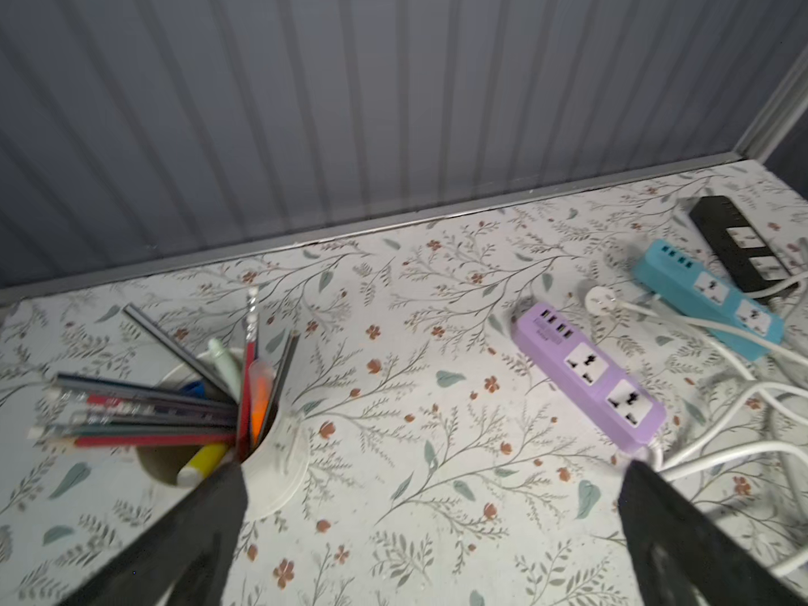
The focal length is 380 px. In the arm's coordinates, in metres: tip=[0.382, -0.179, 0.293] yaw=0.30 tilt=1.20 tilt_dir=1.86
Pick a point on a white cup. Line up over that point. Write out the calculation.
White cup: pixel (276, 456)
Going straight down, the gripper lands at: (420, 581)
Offset right in the image ≈ -0.105 m
Offset up in the image ≈ 0.061 m
Image right, in the arm's axes = (cos(yaw), sin(yaw)) = (cos(0.30), sin(0.30)) = (0.955, 0.296)
Image up, in the arm's axes = (-sin(yaw), cos(yaw)) = (-0.296, 0.955)
Move = offset right × image right + offset up × image up = -0.105 × (0.955, 0.296) + 0.061 × (-0.296, 0.955) = (-0.118, 0.027) m
New position = tip + move = (0.382, -0.179) + (-0.118, 0.027) = (0.264, -0.152) m
Distance to move = √((-0.118)² + 0.027²) = 0.121 m
Lined up already (within 0.02 m)? 0.121 ≥ 0.02, so no
